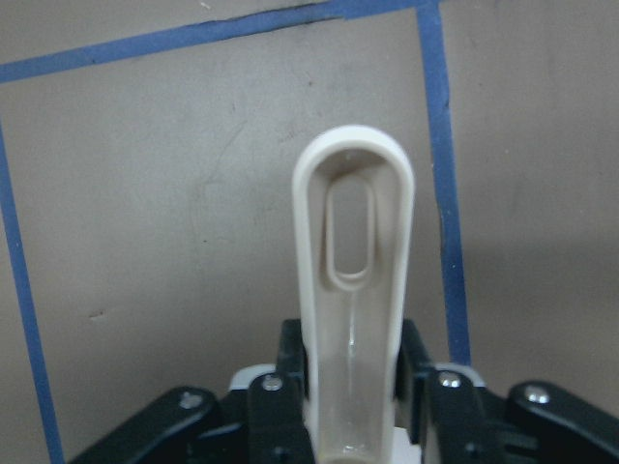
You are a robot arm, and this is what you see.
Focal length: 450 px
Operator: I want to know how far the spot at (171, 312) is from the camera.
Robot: Around 24.4 cm.
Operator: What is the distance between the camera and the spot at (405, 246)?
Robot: Around 13.9 cm.
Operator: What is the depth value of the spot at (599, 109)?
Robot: Around 19.6 cm.
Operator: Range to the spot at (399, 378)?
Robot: Around 13.9 cm.
